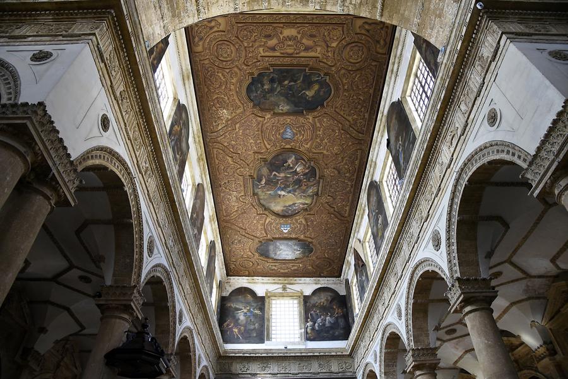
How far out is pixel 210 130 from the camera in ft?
47.1

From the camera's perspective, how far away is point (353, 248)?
18.7m

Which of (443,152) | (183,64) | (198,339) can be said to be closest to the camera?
(443,152)

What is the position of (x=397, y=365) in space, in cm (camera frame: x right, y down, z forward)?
(373, 580, 1388)

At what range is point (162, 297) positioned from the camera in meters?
11.0

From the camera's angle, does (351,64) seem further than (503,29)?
Yes

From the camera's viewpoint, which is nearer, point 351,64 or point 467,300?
point 467,300

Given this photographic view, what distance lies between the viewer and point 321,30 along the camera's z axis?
476 inches

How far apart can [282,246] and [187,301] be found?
7250 millimetres

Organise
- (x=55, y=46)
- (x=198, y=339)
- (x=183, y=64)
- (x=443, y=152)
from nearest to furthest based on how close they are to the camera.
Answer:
(x=55, y=46) → (x=443, y=152) → (x=183, y=64) → (x=198, y=339)

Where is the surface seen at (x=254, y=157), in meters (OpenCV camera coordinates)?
(-1.10, -1.18, 15.48)

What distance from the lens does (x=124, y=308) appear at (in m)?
7.96

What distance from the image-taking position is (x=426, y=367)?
10.5 meters

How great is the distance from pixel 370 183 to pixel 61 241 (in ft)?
33.4

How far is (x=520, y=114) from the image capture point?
6.26 m

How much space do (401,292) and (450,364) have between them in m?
5.59

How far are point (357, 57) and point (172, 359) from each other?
991 cm

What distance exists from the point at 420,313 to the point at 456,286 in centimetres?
350

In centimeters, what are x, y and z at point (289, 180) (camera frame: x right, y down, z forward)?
(21, -37, 1644)

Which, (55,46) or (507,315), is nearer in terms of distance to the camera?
(55,46)

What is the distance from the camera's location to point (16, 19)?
6652mm

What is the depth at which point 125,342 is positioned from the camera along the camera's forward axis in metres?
7.57

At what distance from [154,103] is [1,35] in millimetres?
2857
